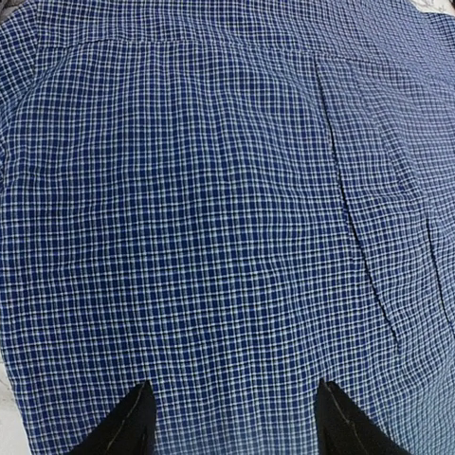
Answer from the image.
Operator: Where does the light blue cloth at (252, 199) sit laterally compared with the fingertips? Tell me briefly.
Robot: 0.011 metres to the right, more or less.
Operator: Along the gripper's forward direction, how far do the fingertips have left to the light blue cloth at (252, 199)? Tell me briefly.
Robot: 0.127 metres or so.
